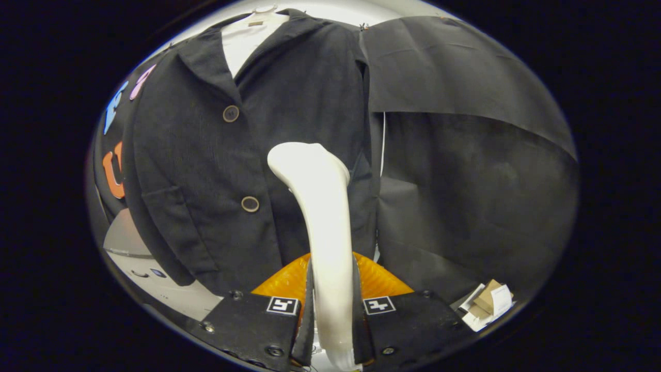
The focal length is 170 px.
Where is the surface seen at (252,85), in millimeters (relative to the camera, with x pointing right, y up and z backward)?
(-102, 146, -147)

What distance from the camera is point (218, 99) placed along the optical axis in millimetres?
127

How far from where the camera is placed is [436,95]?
441 mm

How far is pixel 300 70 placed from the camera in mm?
168

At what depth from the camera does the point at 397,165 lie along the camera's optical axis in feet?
2.810

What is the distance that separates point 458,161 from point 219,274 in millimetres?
806

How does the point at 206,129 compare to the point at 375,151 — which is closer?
the point at 206,129

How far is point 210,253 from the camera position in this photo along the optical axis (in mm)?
159

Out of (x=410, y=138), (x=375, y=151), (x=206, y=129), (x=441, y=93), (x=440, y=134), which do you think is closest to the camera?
(x=206, y=129)

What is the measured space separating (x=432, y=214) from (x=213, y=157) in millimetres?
892

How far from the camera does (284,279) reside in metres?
0.088

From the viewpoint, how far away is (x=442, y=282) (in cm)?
67.8

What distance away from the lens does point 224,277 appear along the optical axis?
16.6cm

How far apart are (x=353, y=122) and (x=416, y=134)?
2.031 ft

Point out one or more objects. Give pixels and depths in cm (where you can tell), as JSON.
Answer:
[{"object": "white steamer", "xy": [323, 222]}, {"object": "hanging dark jacket", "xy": [206, 155], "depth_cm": 14.2}]

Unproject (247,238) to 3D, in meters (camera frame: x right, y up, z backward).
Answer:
(-0.112, -0.073, -0.181)

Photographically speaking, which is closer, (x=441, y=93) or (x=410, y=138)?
(x=441, y=93)

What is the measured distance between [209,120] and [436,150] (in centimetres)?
77.3
